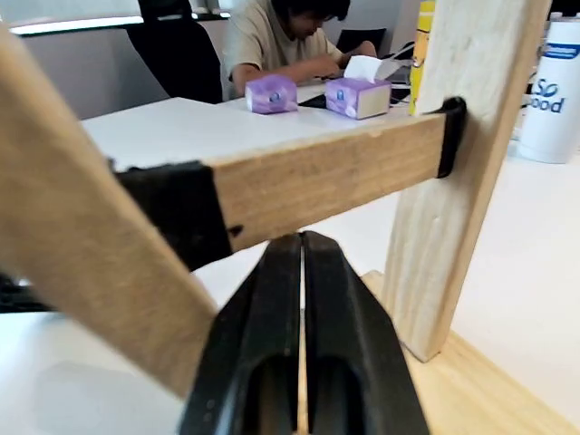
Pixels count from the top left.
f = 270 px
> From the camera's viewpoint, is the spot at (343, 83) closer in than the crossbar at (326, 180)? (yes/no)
No.
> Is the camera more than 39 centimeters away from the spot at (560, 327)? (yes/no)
No.
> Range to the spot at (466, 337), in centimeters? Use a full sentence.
In this image, the depth of the spot at (466, 337) is roughly 17.9 centimeters.
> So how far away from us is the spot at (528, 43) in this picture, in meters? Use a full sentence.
The z-distance from the camera to the spot at (528, 43) is 0.088 meters.
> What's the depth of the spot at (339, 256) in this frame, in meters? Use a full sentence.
The spot at (339, 256) appears at a camera distance of 0.081 meters.
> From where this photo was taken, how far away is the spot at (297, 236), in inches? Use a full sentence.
In camera coordinates, the spot at (297, 236) has a depth of 3.6 inches.
